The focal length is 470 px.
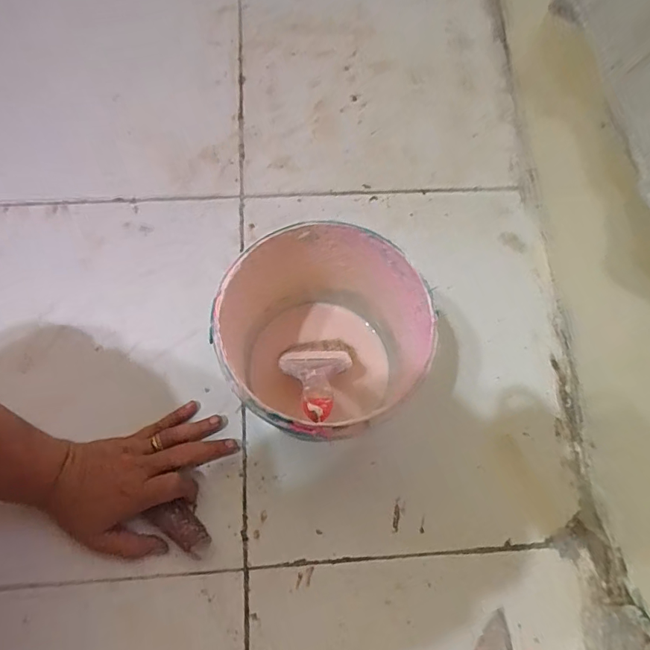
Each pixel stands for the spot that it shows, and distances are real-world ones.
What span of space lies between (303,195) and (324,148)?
71mm

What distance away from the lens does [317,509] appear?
1.460 ft

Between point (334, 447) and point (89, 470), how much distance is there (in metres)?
0.221

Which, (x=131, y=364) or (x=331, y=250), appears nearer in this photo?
(x=331, y=250)

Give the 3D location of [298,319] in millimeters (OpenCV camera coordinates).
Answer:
(-27, -6, 487)

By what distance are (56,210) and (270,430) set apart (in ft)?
1.152

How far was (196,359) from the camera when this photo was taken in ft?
1.590

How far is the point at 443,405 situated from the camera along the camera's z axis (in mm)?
478

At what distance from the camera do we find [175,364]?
480mm

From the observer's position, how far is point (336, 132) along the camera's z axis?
1.930ft

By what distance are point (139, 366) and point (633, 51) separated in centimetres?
48.3

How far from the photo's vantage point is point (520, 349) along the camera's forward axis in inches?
19.80

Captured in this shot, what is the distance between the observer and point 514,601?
42.9 cm

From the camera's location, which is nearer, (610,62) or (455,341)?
(610,62)

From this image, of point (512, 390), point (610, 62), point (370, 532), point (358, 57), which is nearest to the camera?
point (610, 62)

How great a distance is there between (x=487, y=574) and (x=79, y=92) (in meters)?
0.784

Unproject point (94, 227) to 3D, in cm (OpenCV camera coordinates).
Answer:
(-26.1, -11.0, 53.3)

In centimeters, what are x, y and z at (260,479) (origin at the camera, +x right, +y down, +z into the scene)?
(-6.2, 14.8, 45.0)

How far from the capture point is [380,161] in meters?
0.582

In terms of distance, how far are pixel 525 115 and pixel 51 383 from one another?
2.052 ft

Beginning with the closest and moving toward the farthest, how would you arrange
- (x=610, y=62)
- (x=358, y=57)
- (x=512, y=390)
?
(x=610, y=62) < (x=512, y=390) < (x=358, y=57)

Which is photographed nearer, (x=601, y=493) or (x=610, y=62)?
(x=610, y=62)

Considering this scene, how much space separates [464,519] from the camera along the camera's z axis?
0.447 metres
